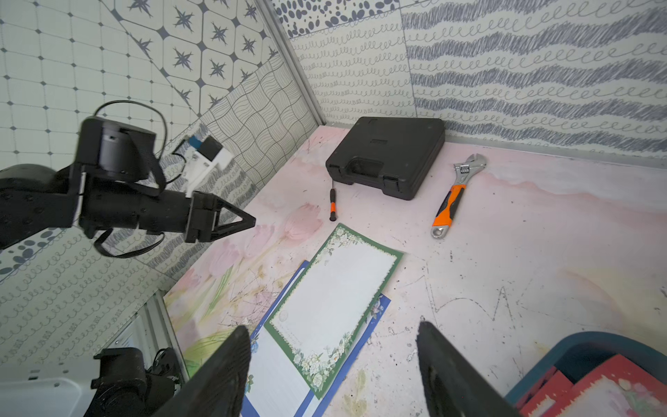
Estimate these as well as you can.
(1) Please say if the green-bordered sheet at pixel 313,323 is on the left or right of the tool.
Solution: Left.
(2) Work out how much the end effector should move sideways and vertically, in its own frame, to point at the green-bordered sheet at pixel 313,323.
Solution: 3.2 cm left / 27.7 cm down.
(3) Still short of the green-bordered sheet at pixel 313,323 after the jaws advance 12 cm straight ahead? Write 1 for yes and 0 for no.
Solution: 1
